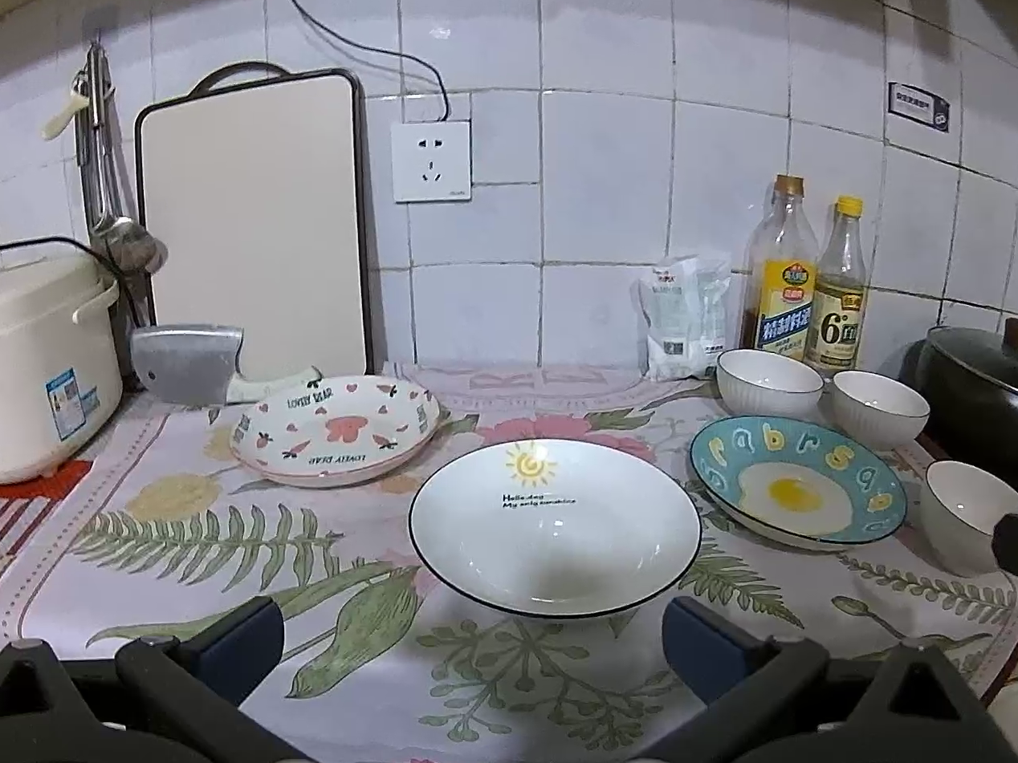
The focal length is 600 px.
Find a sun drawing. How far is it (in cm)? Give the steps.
Position in the image: (529, 464)
Endpoints: (506, 464), (555, 464)
Apparent size = 555 - 506 = 49 px
Actual size ≈ 4.2 cm
Distance = focal length × actual size / apparent size = 600 × 4.2 / 49 = 51.4 cm
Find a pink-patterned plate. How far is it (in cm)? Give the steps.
Position in the image: (332, 432)
Endpoints: (232, 439), (436, 424)
Apparent size = √((436 - 232)² + (439 - 424)²) = 205 px
Actual size ≈ 19.5 cm
Distance = focal length × actual size / apparent size = 600 × 19.5 / 205 = 57.1 cm
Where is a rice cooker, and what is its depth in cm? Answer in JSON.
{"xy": [11, 352], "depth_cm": 45.3}
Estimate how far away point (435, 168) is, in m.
0.61
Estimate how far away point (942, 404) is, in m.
0.54
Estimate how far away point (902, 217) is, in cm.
59.8
